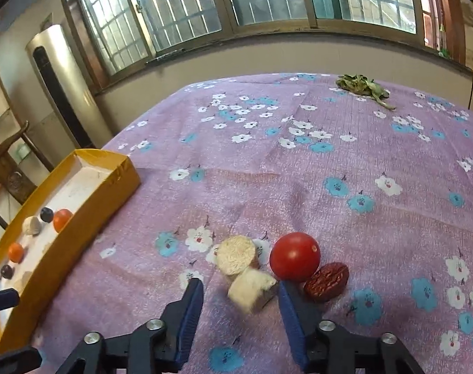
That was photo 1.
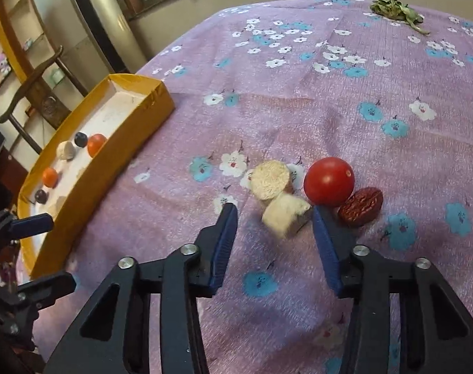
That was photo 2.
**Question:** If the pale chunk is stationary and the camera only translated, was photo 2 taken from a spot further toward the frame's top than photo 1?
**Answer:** no

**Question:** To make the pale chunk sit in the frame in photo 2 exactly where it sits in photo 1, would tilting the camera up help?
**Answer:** yes

